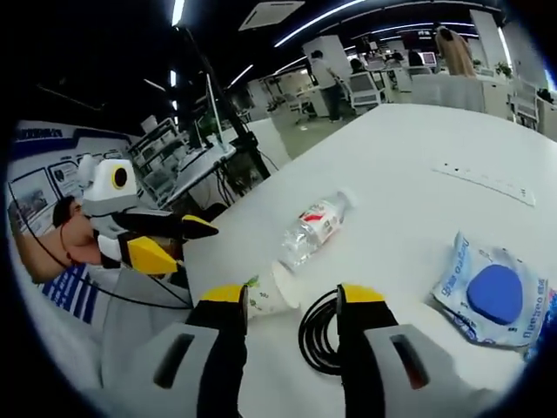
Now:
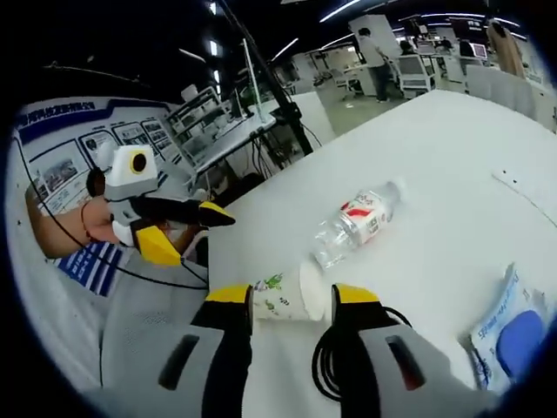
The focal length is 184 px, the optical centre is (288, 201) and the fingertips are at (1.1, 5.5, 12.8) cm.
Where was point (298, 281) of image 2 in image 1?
[273, 277]
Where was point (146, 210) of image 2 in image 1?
[130, 224]
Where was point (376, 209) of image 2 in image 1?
[327, 213]
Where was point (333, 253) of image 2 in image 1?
[298, 255]
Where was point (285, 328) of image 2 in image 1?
[268, 323]
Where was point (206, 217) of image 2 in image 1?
[189, 229]
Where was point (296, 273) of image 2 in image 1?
[269, 271]
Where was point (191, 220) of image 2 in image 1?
[174, 235]
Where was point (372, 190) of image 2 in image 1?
[325, 199]
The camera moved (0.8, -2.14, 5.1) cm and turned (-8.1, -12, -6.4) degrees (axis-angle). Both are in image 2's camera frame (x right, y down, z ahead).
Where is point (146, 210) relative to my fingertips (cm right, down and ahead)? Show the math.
Same point in image 1: (130, 224)
Lens distortion: too large to triangulate
Estimated depth: about 18.9 cm
Right of the camera: about -18.7 cm
Down from the camera: about 1.1 cm
Offset = (right, down, depth) - fingertips = (-18.7, 1.1, 18.9) - (1.1, 5.5, 12.8) = (-19.8, -4.4, 6.1) cm
Is that point where the fingertips would close? no
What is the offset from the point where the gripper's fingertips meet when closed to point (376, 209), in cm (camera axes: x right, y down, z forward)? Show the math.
Same point in image 1: (327, 213)
Lens distortion: too large to triangulate
Estimated depth: about 22.1 cm
Right of the camera: about 11.5 cm
Down from the camera: about 1.0 cm
Offset = (right, down, depth) - fingertips = (11.5, 1.0, 22.1) - (1.1, 5.5, 12.8) = (10.4, -4.5, 9.3) cm
Is that point where the fingertips would close? no
